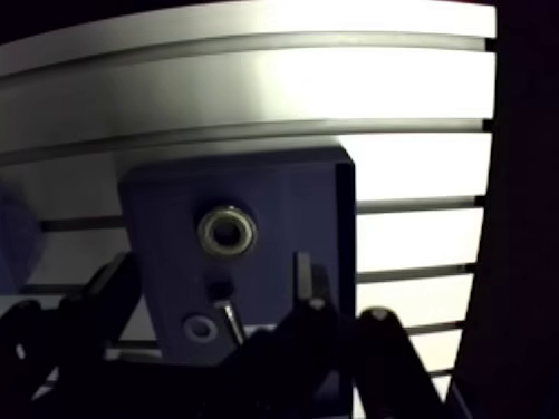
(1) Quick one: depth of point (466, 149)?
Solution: 241 millimeters
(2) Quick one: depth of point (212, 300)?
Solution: 263 millimeters
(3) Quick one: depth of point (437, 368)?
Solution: 309 millimeters
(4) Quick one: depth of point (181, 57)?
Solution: 221 millimeters
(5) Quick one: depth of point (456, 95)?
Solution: 228 millimeters
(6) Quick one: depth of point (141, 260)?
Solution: 258 millimeters
